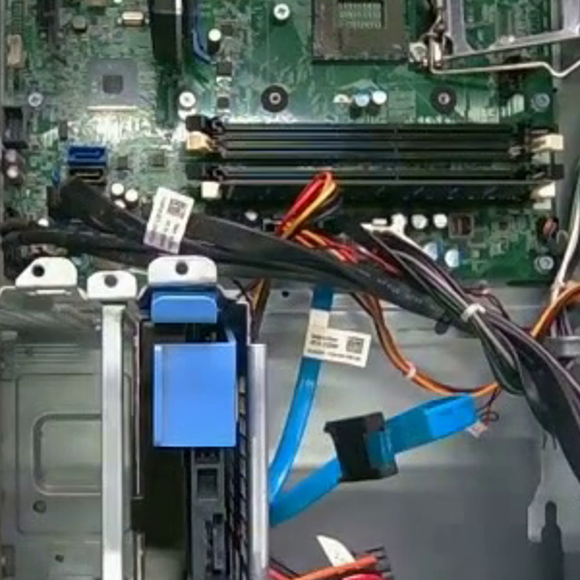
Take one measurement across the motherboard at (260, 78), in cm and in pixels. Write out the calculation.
Real size ≈ 24.2 cm
Endpoints: (4, 78), (553, 78)
Size in pixels = 553 − 4 = 549 px
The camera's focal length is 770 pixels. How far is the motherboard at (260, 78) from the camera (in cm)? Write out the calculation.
Depth = focal length × real size ÷ size in pixels = 770 × 24.2 ÷ 549 = 33.9 cm
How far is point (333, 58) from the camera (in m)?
0.337
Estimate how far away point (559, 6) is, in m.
0.322
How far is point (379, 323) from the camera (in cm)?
30.7
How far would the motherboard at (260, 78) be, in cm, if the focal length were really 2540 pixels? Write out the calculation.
Depth = focal length × real size ÷ size in pixels = 2540 × 24.2 ÷ 549 = 112.0 cm
